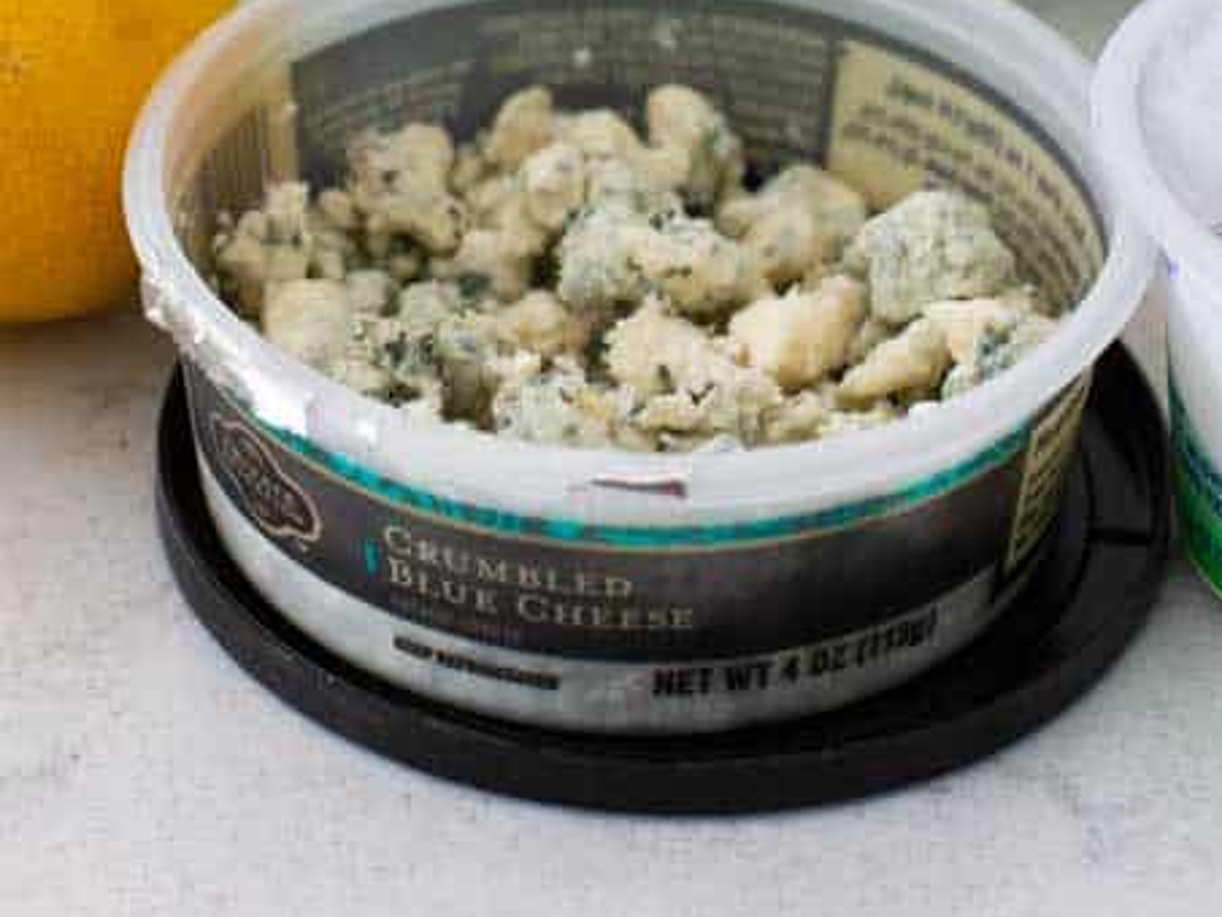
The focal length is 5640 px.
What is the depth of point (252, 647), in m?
0.64
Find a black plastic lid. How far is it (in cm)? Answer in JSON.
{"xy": [752, 758], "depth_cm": 62.0}
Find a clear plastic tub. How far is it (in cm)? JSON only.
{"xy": [585, 518], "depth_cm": 60.6}
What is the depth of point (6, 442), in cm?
67.7
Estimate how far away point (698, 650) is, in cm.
61.9
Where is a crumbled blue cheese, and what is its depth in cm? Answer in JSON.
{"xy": [625, 282], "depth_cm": 65.0}
